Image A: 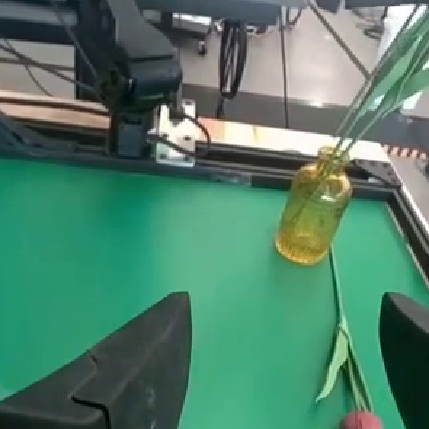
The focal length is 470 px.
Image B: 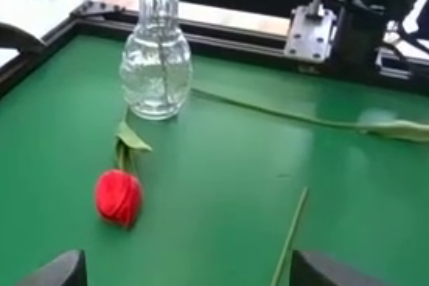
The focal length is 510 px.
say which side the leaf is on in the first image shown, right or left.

right

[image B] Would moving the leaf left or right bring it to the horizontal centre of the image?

right

